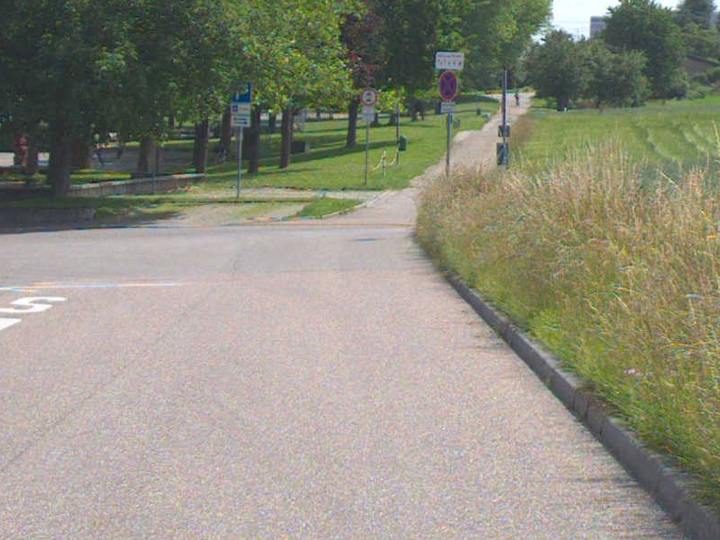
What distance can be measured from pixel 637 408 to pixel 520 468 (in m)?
1.94

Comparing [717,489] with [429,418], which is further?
[429,418]

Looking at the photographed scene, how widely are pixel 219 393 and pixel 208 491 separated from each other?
624 cm

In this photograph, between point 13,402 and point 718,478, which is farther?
point 13,402

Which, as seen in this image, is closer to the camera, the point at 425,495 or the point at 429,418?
the point at 425,495

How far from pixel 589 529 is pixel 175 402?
23.2 feet

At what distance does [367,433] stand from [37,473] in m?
2.77

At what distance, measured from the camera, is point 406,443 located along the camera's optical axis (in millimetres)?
16291

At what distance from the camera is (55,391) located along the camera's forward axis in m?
20.0

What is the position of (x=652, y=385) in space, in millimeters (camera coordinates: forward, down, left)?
(16232, 601, -1533)

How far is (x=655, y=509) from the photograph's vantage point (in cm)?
1321

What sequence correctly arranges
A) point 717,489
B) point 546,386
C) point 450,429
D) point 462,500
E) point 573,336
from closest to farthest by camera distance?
1. point 717,489
2. point 462,500
3. point 450,429
4. point 546,386
5. point 573,336

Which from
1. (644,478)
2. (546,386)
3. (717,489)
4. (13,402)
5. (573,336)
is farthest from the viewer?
(573,336)

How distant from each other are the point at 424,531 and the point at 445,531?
0.08 metres

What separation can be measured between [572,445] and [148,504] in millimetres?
3487

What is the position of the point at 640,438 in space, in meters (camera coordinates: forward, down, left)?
(15.72, 0.85, -1.42)

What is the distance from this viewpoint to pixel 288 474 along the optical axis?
1467 centimetres

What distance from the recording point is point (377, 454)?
1581cm

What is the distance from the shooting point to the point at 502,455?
1577 cm

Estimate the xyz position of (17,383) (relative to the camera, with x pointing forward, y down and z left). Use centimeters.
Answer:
(2091, 75, 230)

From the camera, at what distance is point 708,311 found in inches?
572

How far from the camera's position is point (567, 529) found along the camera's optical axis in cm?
1251

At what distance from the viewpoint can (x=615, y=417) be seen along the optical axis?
57.2 feet
